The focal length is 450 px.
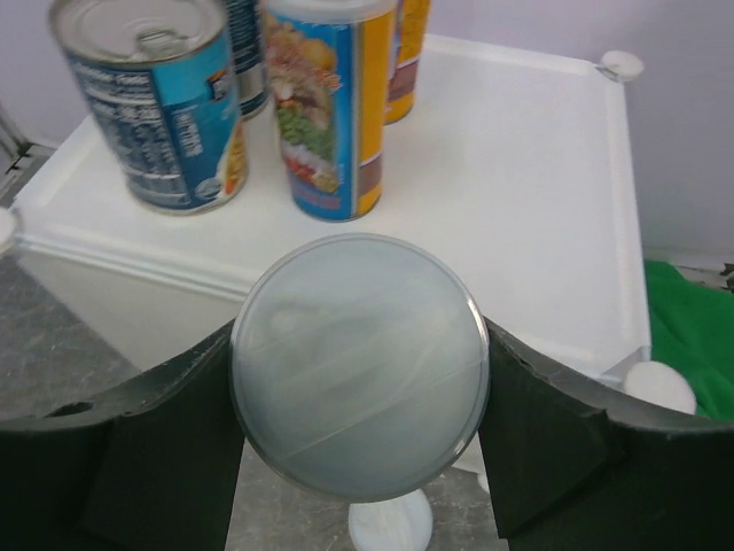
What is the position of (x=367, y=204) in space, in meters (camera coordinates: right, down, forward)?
(0.000, -0.048, 0.297)

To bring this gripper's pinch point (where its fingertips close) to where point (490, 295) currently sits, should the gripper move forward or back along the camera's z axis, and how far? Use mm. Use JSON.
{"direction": "forward", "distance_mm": 119}

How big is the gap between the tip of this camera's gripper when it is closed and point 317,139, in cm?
14.0

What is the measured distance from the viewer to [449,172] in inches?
12.72

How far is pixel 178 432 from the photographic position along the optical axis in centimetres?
8.6

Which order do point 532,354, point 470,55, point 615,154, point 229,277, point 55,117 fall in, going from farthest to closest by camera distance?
point 55,117
point 470,55
point 615,154
point 229,277
point 532,354

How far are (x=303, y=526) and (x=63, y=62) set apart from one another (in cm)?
65.8

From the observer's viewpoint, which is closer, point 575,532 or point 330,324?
point 575,532

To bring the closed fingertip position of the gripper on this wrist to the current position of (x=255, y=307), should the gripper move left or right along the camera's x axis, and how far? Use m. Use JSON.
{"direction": "left", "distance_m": 0.028}

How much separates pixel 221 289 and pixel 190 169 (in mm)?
74

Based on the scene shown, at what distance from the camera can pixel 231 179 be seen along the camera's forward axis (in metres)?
0.296

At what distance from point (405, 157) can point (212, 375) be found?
26.1 centimetres

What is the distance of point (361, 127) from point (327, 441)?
7.10 inches

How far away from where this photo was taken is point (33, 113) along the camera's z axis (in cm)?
69.1

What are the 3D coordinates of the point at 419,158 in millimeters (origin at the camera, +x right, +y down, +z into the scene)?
(39, -87, 331)

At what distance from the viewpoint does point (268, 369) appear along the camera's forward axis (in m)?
0.115

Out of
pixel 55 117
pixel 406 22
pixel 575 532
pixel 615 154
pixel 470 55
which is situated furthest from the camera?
pixel 55 117

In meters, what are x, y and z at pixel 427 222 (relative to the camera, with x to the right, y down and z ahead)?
(0.040, -0.036, 0.298)

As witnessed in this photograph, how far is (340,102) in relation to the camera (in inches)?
8.91

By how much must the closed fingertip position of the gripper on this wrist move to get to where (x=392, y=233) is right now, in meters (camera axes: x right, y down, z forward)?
(0.019, -0.045, 0.143)

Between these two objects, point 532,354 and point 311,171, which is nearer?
point 532,354

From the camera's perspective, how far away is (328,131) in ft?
0.794

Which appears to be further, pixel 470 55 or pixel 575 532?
pixel 470 55

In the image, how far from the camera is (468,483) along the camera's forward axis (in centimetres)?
49.6

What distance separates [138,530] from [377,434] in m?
0.055

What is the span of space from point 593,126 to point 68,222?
386 mm

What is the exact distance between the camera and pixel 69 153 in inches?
12.32
